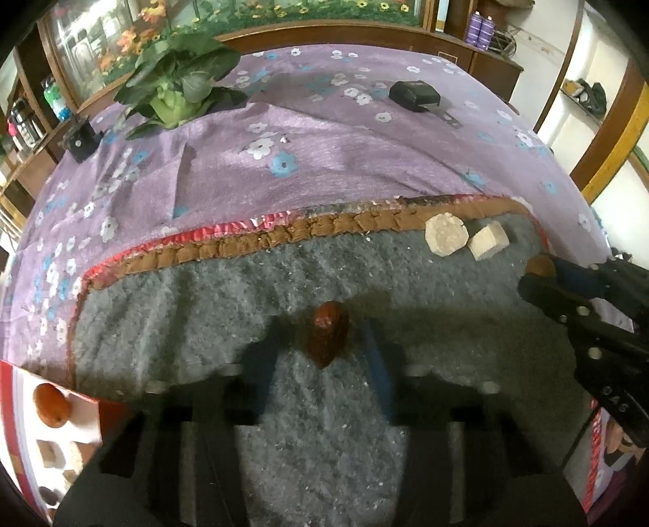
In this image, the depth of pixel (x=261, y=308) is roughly 13 cm.
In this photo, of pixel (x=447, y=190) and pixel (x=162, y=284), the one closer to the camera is pixel (x=162, y=284).
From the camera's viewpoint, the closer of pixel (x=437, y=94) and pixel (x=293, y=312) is pixel (x=293, y=312).
